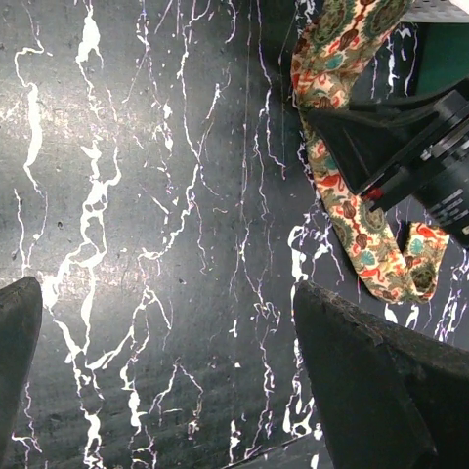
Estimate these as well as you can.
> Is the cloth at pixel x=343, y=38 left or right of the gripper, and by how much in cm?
11.5 cm to the right.
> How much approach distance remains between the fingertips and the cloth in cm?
19.6 cm in the pointing direction.
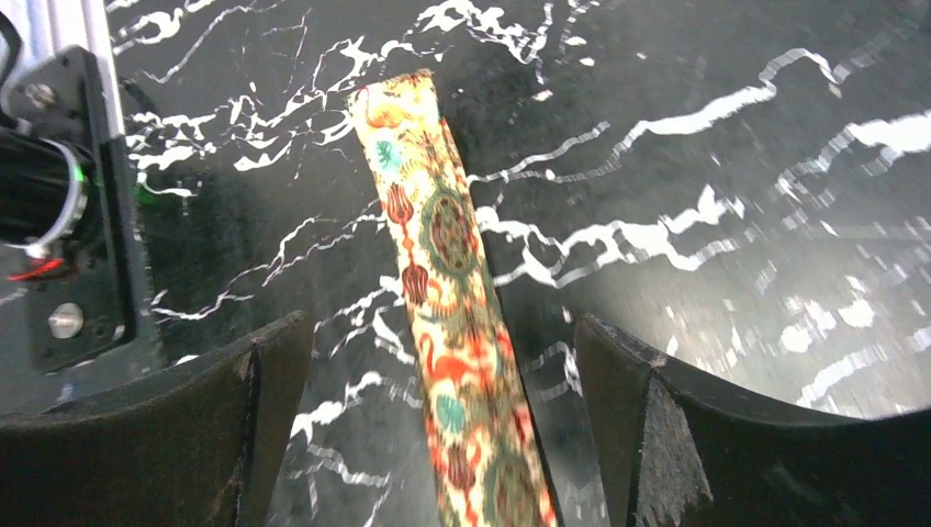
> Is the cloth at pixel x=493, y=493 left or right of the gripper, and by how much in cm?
1.8 cm to the right.
